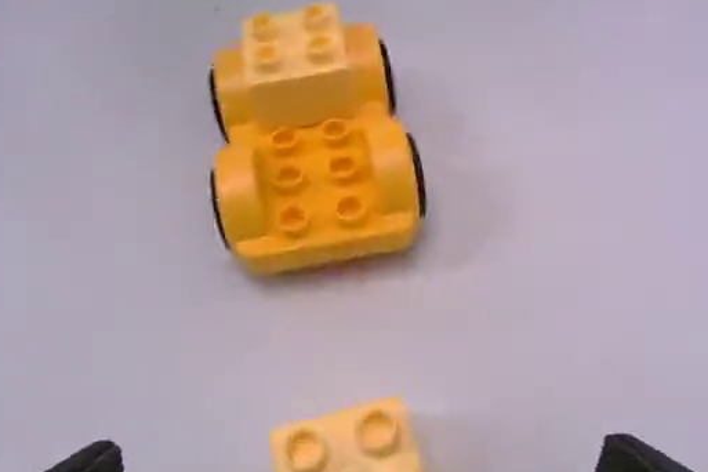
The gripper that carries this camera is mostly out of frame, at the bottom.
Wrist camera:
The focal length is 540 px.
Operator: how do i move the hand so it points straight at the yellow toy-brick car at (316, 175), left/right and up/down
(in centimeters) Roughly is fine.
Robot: Left 1cm; up 3cm
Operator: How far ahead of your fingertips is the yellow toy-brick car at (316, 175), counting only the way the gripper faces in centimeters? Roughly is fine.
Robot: 9cm
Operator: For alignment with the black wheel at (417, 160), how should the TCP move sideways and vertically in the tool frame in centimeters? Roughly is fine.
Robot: Right 2cm; up 3cm
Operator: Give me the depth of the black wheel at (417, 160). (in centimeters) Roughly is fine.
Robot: 16cm
